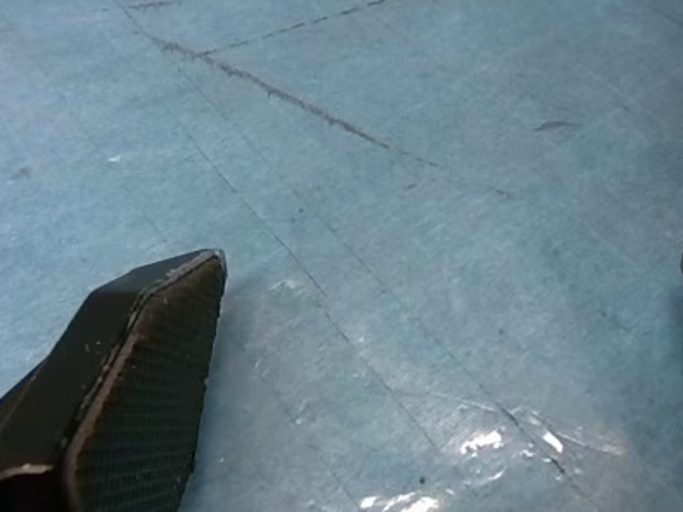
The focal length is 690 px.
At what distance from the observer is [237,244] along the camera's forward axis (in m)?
0.120

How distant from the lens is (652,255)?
11.2 centimetres

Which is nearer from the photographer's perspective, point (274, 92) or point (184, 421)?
point (184, 421)

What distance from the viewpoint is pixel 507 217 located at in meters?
0.119

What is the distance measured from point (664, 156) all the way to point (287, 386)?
0.082m

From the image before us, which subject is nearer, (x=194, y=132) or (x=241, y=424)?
(x=241, y=424)

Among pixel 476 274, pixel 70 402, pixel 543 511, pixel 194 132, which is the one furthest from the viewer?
pixel 194 132

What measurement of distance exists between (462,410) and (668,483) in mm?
29

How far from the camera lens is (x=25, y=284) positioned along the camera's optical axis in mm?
118

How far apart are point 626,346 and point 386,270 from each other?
0.130 feet

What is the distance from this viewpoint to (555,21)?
15.2cm

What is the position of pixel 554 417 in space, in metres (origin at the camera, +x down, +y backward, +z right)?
(0.023, -0.097, 0.031)

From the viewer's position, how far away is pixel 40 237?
124 millimetres

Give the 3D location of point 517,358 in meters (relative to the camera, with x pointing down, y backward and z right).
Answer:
(0.016, -0.103, 0.027)

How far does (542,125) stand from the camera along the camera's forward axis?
13.2cm

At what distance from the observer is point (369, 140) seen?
132 mm

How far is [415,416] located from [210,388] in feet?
0.100

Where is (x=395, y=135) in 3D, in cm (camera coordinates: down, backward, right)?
(-2.4, -13.3, 1.1)

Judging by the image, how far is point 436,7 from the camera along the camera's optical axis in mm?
157

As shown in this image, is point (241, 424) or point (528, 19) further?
point (528, 19)

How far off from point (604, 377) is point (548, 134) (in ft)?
0.171

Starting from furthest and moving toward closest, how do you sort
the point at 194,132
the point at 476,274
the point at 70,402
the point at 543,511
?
the point at 194,132 → the point at 476,274 → the point at 543,511 → the point at 70,402
